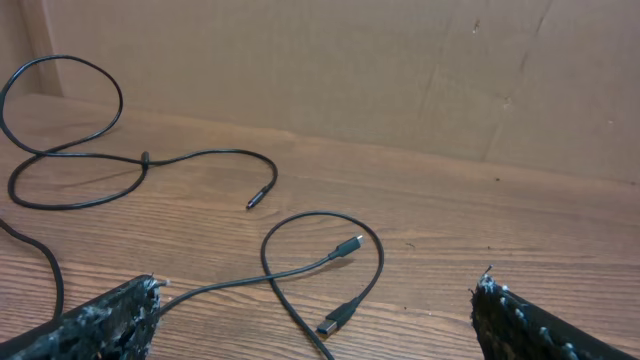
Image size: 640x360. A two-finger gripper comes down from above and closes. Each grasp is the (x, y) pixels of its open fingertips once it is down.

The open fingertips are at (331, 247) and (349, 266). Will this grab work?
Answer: Yes

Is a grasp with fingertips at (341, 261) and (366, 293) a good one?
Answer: No

